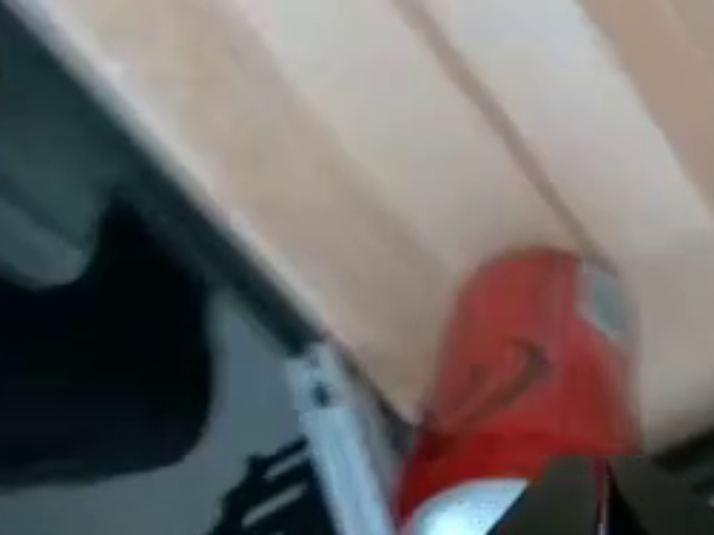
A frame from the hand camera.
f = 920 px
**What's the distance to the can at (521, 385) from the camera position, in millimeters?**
Roughly 238 millimeters from the viewpoint.

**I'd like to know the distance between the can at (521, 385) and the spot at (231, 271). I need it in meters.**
roughly 0.129 meters

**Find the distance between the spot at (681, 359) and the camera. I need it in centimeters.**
Roughly 31.1 centimeters from the viewpoint.

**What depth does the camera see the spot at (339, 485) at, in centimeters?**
Approximately 32.5 centimeters.

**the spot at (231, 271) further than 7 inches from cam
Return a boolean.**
True

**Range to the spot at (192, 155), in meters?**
Close to 0.322 meters.

